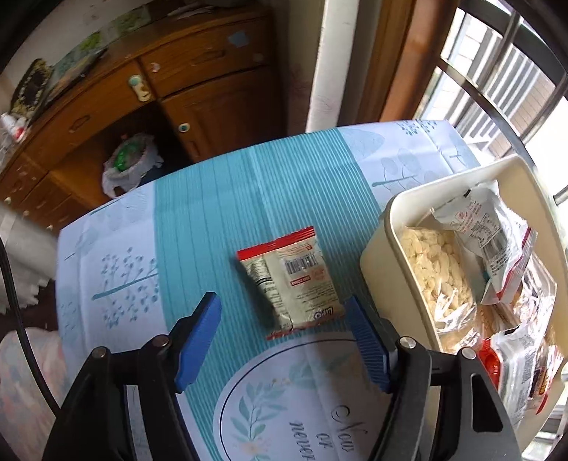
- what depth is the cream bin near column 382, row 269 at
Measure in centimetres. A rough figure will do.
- The camera is separated from the cream bin near column 382, row 269 by 14 cm.
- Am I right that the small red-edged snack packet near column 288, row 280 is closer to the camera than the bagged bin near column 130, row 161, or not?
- yes
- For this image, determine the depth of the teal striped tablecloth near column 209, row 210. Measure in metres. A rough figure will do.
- The range from the camera to the teal striped tablecloth near column 209, row 210 is 0.22 m.
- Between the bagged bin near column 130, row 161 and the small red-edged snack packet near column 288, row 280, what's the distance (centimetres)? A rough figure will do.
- The small red-edged snack packet near column 288, row 280 lies at a distance from the bagged bin near column 130, row 161 of about 102 cm.
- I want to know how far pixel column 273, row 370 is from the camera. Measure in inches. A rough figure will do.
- Seen from the camera, pixel column 273, row 370 lies at a depth of 7 in.
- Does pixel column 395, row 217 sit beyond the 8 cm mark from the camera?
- yes
